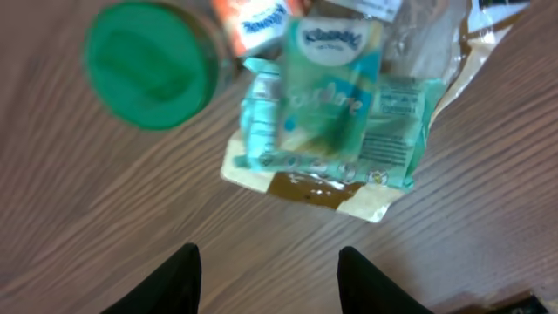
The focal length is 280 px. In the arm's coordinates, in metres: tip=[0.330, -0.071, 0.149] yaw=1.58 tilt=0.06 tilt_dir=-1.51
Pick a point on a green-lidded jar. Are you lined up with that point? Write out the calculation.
Green-lidded jar: at (150, 64)
Where the gripper would land: (285, 155)
Offset right in the image ≈ -0.071 m
Offset up in the image ≈ 0.053 m
Image right, in the arm's axes = (cos(yaw), sin(yaw)) = (cos(1.58), sin(1.58)) = (-0.009, 1.000)
Image up, in the arm's axes = (-sin(yaw), cos(yaw)) = (-1.000, -0.009)
Move = offset right * image right + offset up * image up = -0.071 * (-0.009, 1.000) + 0.053 * (-1.000, -0.009) = (-0.052, -0.071) m
New position = tip + move = (0.330, -0.071) + (-0.052, -0.071) = (0.278, -0.142) m
Length of the move = sqrt((-0.052)^2 + (-0.071)^2) = 0.088 m
Lined up (within 0.02 m)? 0.088 >= 0.02, so no
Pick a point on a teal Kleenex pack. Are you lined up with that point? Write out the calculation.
Teal Kleenex pack: at (327, 87)
Where the gripper would land: (285, 155)
Offset right in the image ≈ 0.021 m
Offset up in the image ≈ 0.041 m
Image right, in the arm's axes = (cos(yaw), sin(yaw)) = (cos(1.58), sin(1.58)) = (-0.009, 1.000)
Image up, in the arm's axes = (-sin(yaw), cos(yaw)) = (-1.000, -0.009)
Move = offset right * image right + offset up * image up = 0.021 * (-0.009, 1.000) + 0.041 * (-1.000, -0.009) = (-0.041, 0.021) m
New position = tip + move = (0.330, -0.071) + (-0.041, 0.021) = (0.289, -0.050) m
Length of the move = sqrt((-0.041)^2 + 0.021^2) = 0.046 m
Lined up (within 0.02 m)? 0.046 >= 0.02, so no
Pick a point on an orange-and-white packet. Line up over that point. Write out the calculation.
Orange-and-white packet: at (257, 17)
Where the gripper would land: (285, 155)
Offset right in the image ≈ -0.020 m
Offset up in the image ≈ 0.075 m
Image right, in the arm's axes = (cos(yaw), sin(yaw)) = (cos(1.58), sin(1.58)) = (-0.009, 1.000)
Image up, in the arm's axes = (-sin(yaw), cos(yaw)) = (-1.000, -0.009)
Move = offset right * image right + offset up * image up = -0.020 * (-0.009, 1.000) + 0.075 * (-1.000, -0.009) = (-0.075, -0.021) m
New position = tip + move = (0.330, -0.071) + (-0.075, -0.021) = (0.255, -0.092) m
Length of the move = sqrt((-0.075)^2 + (-0.021)^2) = 0.078 m
Lined up before the move (within 0.02 m)? 0.078 >= 0.02, so no
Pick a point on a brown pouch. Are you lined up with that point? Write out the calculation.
Brown pouch: at (304, 188)
Where the gripper would land: (285, 155)
Offset right in the image ≈ 0.015 m
Offset up in the image ≈ -0.061 m
Image right, in the arm's axes = (cos(yaw), sin(yaw)) = (cos(1.58), sin(1.58)) = (-0.009, 1.000)
Image up, in the arm's axes = (-sin(yaw), cos(yaw)) = (-1.000, -0.009)
Move = offset right * image right + offset up * image up = 0.015 * (-0.009, 1.000) + (-0.061) * (-1.000, -0.009) = (0.061, 0.016) m
New position = tip + move = (0.330, -0.071) + (0.061, 0.016) = (0.391, -0.055) m
Length of the move = sqrt(0.061^2 + 0.016^2) = 0.063 m
Lined up (within 0.02 m)? 0.063 >= 0.02, so no
